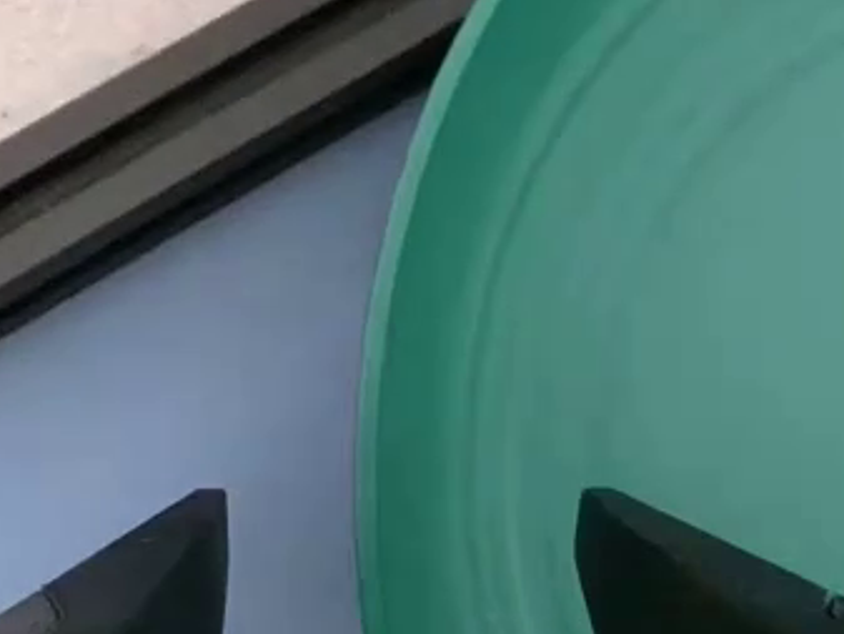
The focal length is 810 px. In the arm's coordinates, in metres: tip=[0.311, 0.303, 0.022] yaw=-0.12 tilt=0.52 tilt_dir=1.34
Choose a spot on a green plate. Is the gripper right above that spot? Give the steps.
Green plate: pixel (747, 309)
Where the gripper would land: (402, 537)
Gap right in the image ≈ 0.057 m
Gap up in the image ≈ 0.035 m
Image right, in the arm's axes = (cos(yaw), sin(yaw)) = (cos(-0.12), sin(-0.12)) = (0.993, -0.120)
Image up, in the arm's axes = (-sin(yaw), cos(yaw)) = (0.120, 0.993)
Move = gap right × image right + gap up × image up = 0.057 × (0.993, -0.120) + 0.035 × (0.120, 0.993) = (0.061, 0.028) m
New position = tip + move = (0.311, 0.303) + (0.061, 0.028) = (0.372, 0.331) m
Length of the move = √(0.061² + 0.028²) = 0.067 m
Lined up (within 0.02 m)? 0.067 ≥ 0.02, so no
